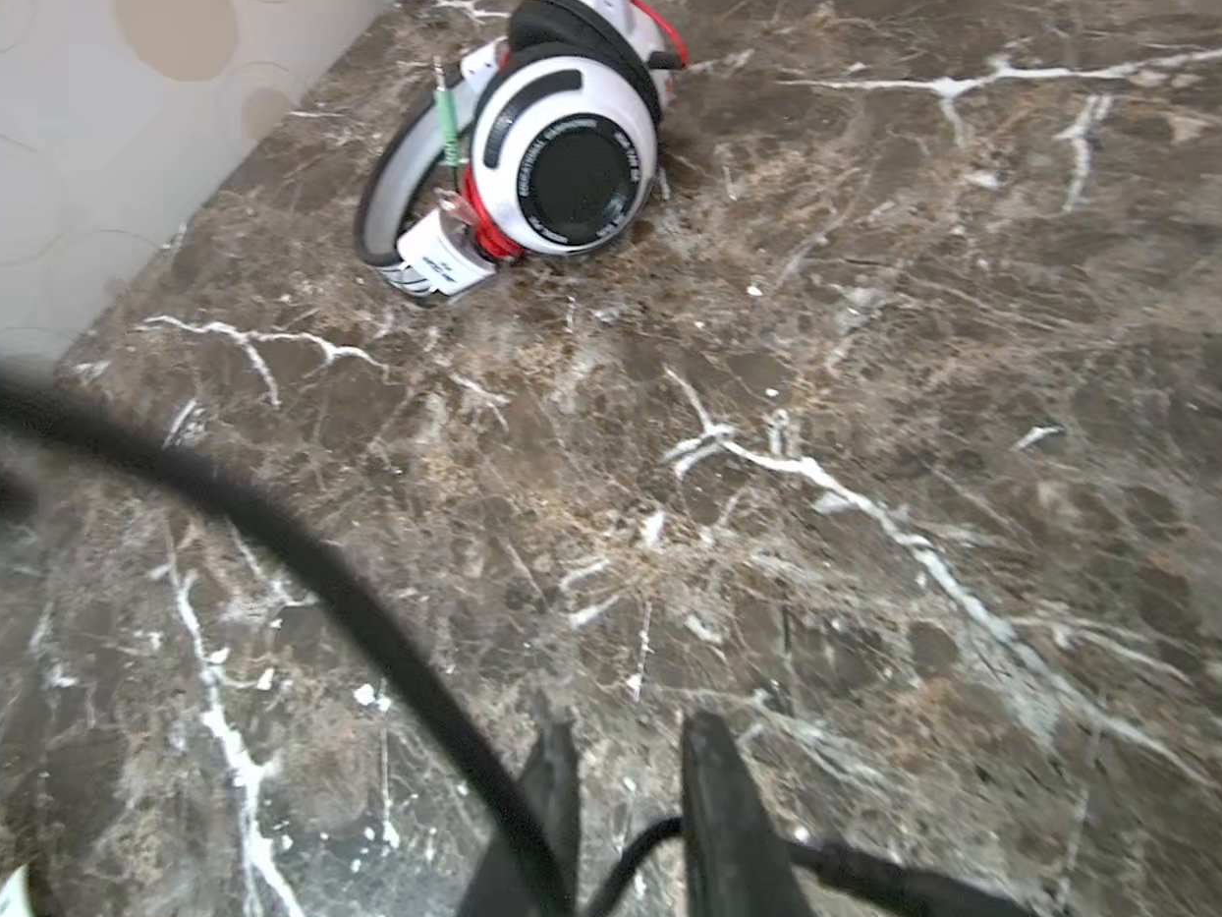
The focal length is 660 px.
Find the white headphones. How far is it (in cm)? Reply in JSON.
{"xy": [566, 93], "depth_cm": 32.0}
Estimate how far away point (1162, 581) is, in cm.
20.9
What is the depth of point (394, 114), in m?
0.572
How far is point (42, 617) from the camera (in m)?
0.406
